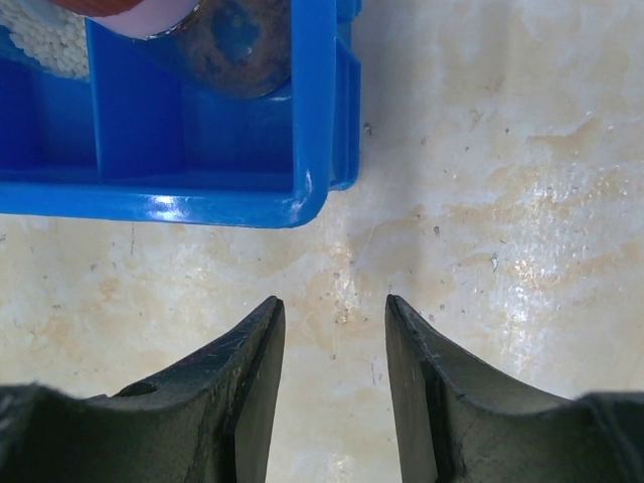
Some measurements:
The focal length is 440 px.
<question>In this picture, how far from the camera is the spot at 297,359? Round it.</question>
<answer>23 cm</answer>
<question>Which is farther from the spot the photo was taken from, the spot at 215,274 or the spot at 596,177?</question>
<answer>the spot at 215,274</answer>
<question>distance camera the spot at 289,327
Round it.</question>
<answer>23 cm</answer>
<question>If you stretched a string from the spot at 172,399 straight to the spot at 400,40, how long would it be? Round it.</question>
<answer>17 cm</answer>
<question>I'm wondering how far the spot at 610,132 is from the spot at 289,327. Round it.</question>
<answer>17 cm</answer>
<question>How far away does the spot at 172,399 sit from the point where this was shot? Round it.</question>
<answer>7 cm</answer>
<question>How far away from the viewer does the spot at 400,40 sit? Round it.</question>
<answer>19 cm</answer>
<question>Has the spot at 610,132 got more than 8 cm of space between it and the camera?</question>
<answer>yes</answer>
